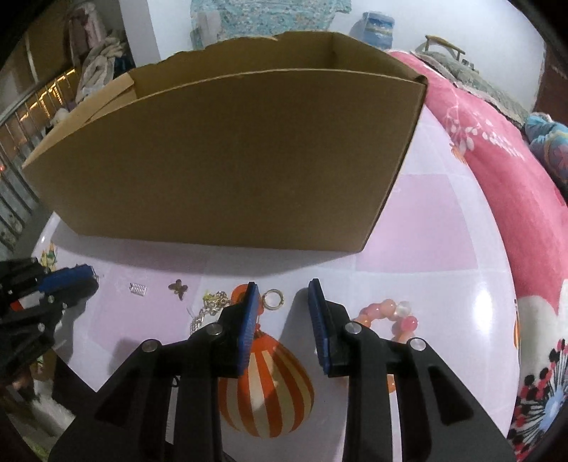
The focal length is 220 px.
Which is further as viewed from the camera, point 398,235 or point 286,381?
point 398,235

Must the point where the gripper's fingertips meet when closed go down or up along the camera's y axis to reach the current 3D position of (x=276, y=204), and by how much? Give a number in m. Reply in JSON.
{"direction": "up", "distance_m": 0.051}

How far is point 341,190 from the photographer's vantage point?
0.092m

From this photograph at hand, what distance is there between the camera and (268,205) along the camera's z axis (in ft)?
0.344

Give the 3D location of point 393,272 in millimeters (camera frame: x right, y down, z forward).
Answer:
(73, 24, 128)

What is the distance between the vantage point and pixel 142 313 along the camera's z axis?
0.125m

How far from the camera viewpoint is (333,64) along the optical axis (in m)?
0.184

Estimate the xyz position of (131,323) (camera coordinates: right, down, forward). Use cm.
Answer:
(-10.8, 6.4, 12.1)

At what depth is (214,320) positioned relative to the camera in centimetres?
12.2

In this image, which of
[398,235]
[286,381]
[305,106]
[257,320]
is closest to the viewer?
[305,106]

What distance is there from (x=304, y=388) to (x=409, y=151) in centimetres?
22.9

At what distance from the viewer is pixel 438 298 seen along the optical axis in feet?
0.358

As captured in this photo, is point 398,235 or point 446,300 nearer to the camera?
point 446,300

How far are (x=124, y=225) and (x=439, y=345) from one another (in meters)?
0.232

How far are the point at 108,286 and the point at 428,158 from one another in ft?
1.057

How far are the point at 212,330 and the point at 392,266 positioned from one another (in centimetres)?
11.5

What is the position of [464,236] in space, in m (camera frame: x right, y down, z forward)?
(0.141, 0.001, 0.125)

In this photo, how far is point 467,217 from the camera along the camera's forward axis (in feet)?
0.436

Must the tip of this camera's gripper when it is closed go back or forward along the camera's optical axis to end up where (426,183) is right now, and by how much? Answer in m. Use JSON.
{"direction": "forward", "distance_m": 0.032}

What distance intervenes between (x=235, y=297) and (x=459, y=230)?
172 millimetres

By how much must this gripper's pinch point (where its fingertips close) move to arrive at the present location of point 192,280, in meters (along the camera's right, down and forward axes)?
(-0.061, -0.006, 0.008)

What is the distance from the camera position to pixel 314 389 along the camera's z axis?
0.315 feet

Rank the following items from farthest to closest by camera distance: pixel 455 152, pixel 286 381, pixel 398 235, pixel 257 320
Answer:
1. pixel 455 152
2. pixel 398 235
3. pixel 257 320
4. pixel 286 381

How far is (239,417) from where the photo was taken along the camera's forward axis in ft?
0.291

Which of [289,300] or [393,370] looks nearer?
[393,370]

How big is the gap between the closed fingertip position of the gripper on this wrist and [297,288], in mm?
10

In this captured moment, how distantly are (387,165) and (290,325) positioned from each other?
9.7 centimetres
